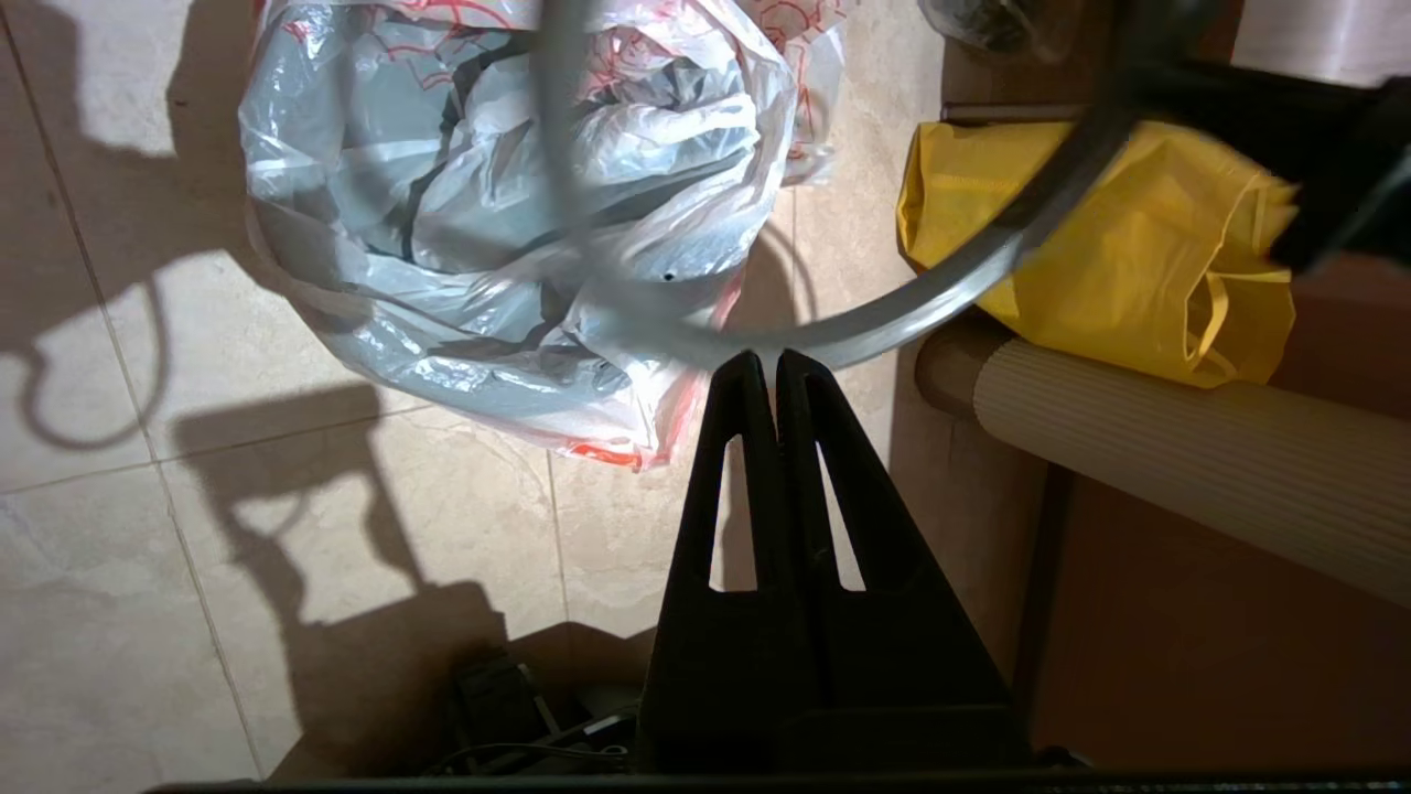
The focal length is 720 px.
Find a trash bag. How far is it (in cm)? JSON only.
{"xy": [409, 238], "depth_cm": 46.1}
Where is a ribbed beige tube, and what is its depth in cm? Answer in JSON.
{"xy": [1275, 464], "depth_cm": 63.8}
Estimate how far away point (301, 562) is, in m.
0.63
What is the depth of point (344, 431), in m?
0.62
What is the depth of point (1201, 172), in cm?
56.3
